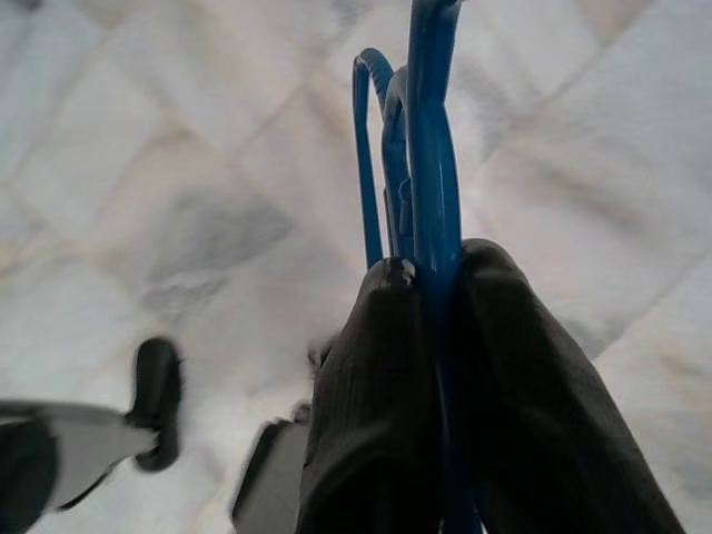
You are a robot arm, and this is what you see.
Question: Guess how far the point at (180, 388) is from the lens. Report lengths in cm. No need to be exact. Number only.
Answer: 68

Question: Along the viewing direction, how far away is the point at (283, 150)? Report lengths in cm. No need to be exact. Number only.
Answer: 68

Question: how far away is the point at (225, 215) from the camera in this shot
Report lengths in cm. No need to be exact. Number only.
Answer: 68

Question: From where this photo was taken, how far away is the point at (244, 117)? Report lengths in cm. No need to be exact. Number only.
Answer: 68

Question: the depth at the point at (147, 424)? Report lengths in cm. No need to be exact. Number only.
Answer: 61

